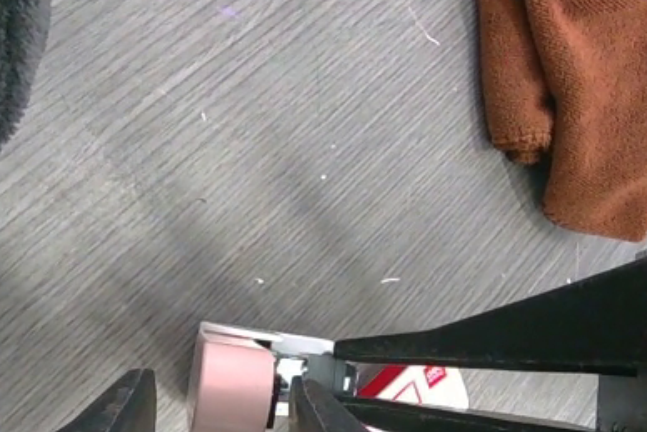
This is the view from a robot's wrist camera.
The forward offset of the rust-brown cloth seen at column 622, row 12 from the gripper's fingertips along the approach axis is 165 mm.
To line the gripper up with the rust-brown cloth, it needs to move 153 mm to the right.
